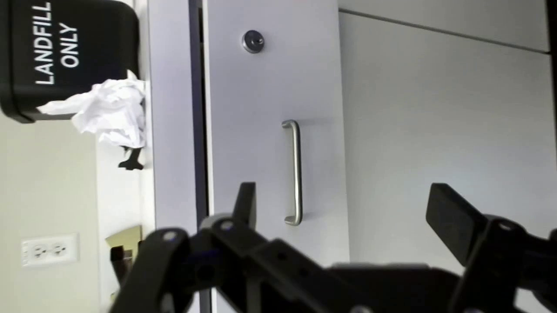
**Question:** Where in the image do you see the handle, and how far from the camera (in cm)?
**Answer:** (297, 171), 30 cm

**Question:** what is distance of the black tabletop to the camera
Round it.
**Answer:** I'd need a view that shows the black tabletop, and this one doesn't.

